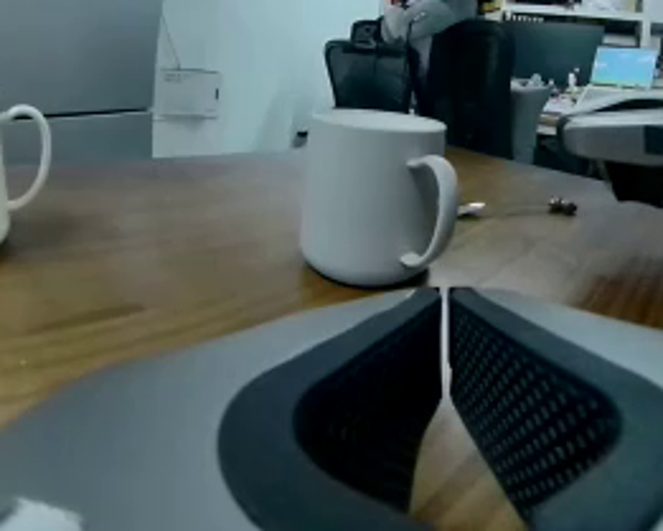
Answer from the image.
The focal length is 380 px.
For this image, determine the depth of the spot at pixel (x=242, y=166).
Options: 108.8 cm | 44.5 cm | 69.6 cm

44.5 cm

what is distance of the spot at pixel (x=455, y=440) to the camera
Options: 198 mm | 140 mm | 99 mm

140 mm

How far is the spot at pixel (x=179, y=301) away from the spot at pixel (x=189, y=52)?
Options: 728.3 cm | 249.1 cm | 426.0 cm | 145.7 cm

145.7 cm

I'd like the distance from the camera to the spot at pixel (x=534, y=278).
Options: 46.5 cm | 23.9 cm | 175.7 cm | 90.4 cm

23.9 cm

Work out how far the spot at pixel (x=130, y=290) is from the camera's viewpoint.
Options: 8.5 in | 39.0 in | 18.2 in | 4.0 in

8.5 in

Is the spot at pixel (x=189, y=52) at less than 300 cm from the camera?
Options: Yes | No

Yes

